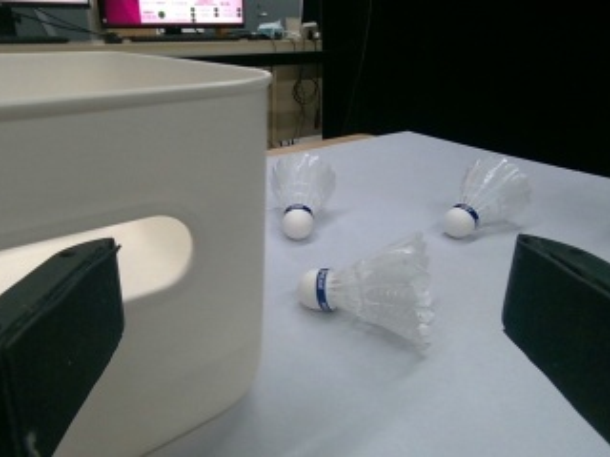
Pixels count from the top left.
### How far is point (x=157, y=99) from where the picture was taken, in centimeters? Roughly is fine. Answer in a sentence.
The range from the camera to point (x=157, y=99) is 11 cm.

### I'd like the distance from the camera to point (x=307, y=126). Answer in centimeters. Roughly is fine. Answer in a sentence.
The camera sees point (x=307, y=126) at a depth of 193 cm.

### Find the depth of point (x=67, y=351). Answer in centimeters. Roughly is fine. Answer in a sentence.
Point (x=67, y=351) has a depth from the camera of 7 cm.

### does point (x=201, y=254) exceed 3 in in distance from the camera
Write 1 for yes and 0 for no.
1

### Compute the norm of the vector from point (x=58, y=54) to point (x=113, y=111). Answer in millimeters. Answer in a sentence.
distance from point (x=58, y=54) to point (x=113, y=111) is roughly 256 mm

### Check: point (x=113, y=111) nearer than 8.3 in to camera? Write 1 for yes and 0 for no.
1

